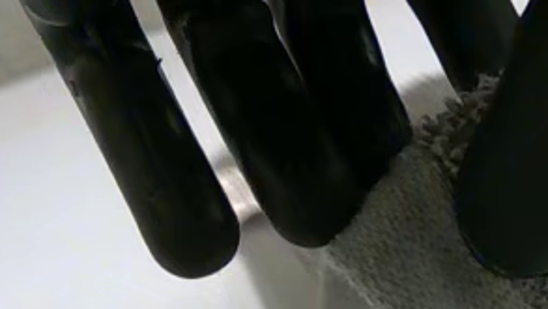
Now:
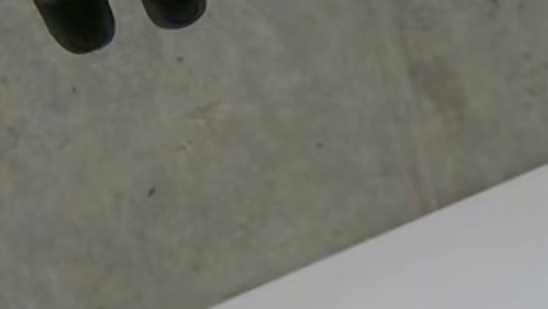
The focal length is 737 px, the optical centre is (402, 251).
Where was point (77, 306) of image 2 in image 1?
[32, 28]
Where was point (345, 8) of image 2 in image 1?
out of view
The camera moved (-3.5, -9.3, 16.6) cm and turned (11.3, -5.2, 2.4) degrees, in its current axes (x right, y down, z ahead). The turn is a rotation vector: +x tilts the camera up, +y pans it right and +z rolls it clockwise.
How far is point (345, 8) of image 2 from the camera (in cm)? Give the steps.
Same point in image 1: out of view, so can't triangulate
Depth ≈ 55.8 cm
